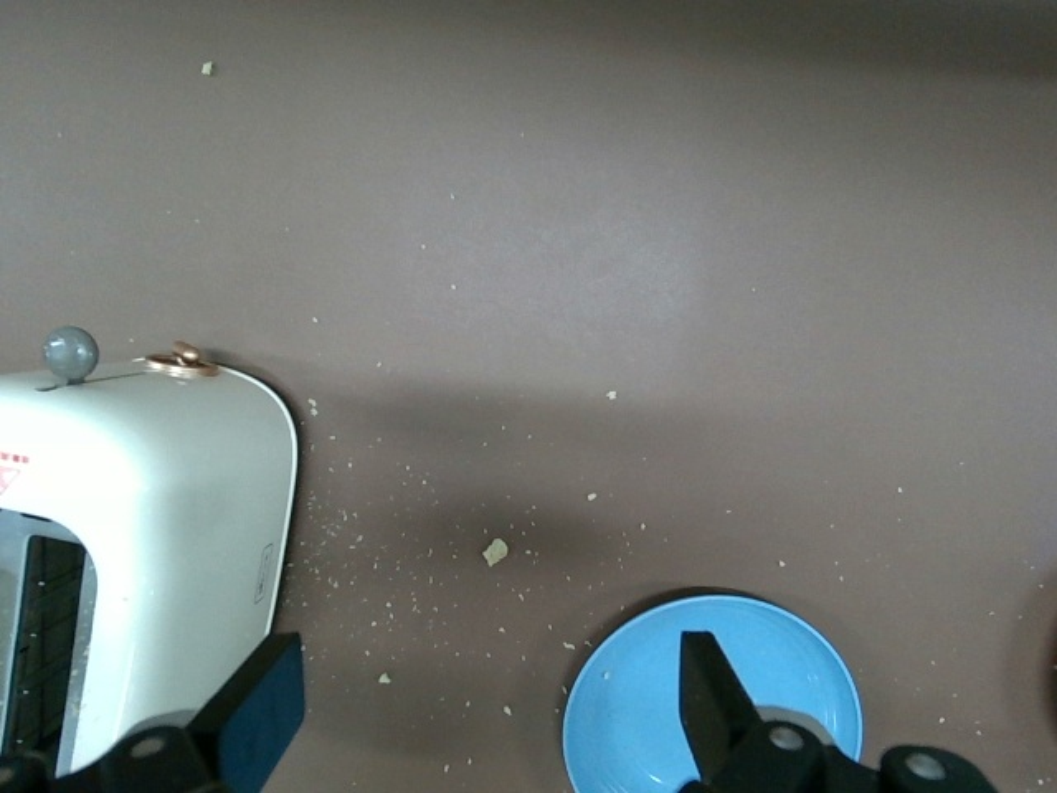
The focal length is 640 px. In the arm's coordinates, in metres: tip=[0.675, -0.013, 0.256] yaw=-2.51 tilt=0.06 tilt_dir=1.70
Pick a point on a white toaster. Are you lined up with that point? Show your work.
White toaster: at (149, 471)
Going straight down, the gripper lands at: (530, 441)
Error right in the picture ≈ -0.158 m
Error up in the picture ≈ 0.021 m (as if seen from straight overhead; perspective puts the point's pixel below the landing spot)
Picture right, in the arm's axes = (cos(yaw), sin(yaw)) = (cos(-2.51), sin(-2.51)) = (-0.807, -0.590)
Picture up, in the arm's axes = (-sin(yaw), cos(yaw)) = (0.590, -0.807)
Move = error right × picture right + error up × picture up = -0.158 × (-0.807, -0.590) + 0.021 × (0.590, -0.807) = (0.140, 0.076) m
Target = tip + move = (0.675, -0.013) + (0.140, 0.076) = (0.815, 0.063) m
Length of the move = √(0.140² + 0.076²) = 0.159 m
Lined up (within 0.02 m)? 0.159 ≥ 0.02, so no
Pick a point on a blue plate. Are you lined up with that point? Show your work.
Blue plate: at (621, 736)
Going straight down, the gripper lands at: (530, 441)
Error right in the picture ≈ 0.059 m
Error up in the picture ≈ -0.207 m
Picture right, in the arm's axes = (cos(yaw), sin(yaw)) = (cos(-2.51), sin(-2.51)) = (-0.807, -0.590)
Picture up, in the arm's axes = (-sin(yaw), cos(yaw)) = (0.590, -0.807)
Move = error right × picture right + error up × picture up = 0.059 × (-0.807, -0.590) + (-0.207) × (0.590, -0.807) = (-0.170, 0.132) m
Target = tip + move = (0.675, -0.013) + (-0.170, 0.132) = (0.505, 0.119) m
Length of the move = √((-0.170)² + 0.132²) = 0.215 m
Lined up (within 0.02 m)? 0.215 ≥ 0.02, so no
